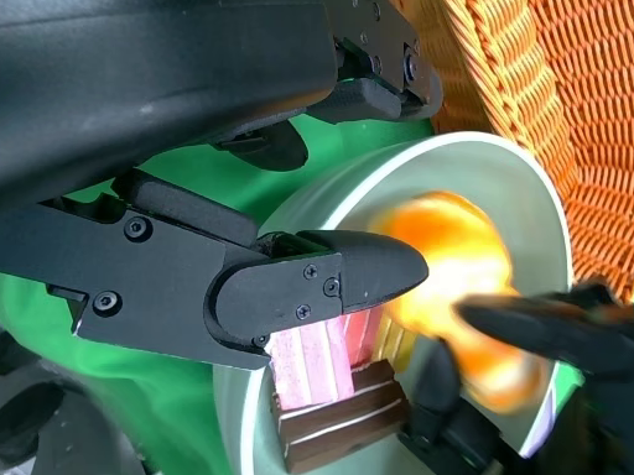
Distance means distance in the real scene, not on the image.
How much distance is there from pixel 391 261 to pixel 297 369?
0.114 meters

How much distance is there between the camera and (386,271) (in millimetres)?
127

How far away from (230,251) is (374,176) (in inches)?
3.00

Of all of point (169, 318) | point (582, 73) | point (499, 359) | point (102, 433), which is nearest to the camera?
point (169, 318)

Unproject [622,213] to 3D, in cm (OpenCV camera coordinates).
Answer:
(23.3, -1.8, 35.1)

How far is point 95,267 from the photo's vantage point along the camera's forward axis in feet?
0.276

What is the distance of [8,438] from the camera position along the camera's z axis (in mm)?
476

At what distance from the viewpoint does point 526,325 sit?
0.187 meters

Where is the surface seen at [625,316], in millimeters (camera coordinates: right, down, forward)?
(110, 28, 165)

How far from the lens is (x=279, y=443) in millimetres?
235

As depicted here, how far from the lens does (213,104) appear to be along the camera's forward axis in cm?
7.3

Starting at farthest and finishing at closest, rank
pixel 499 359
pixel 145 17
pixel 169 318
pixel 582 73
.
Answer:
1. pixel 582 73
2. pixel 499 359
3. pixel 169 318
4. pixel 145 17

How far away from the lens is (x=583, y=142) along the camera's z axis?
1.184 feet

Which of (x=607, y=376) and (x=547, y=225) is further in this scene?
(x=547, y=225)

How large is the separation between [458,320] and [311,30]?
162 millimetres

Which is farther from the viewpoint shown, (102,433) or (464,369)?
(102,433)

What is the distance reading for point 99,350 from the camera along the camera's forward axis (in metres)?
0.232

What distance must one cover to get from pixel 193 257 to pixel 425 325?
15.2 centimetres

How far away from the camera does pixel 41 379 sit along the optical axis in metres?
0.552

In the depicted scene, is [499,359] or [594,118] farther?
[594,118]

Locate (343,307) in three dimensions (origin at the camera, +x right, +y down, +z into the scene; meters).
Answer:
(0.007, 0.017, 0.118)

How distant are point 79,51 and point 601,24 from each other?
367 mm

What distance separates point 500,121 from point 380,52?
13.6cm
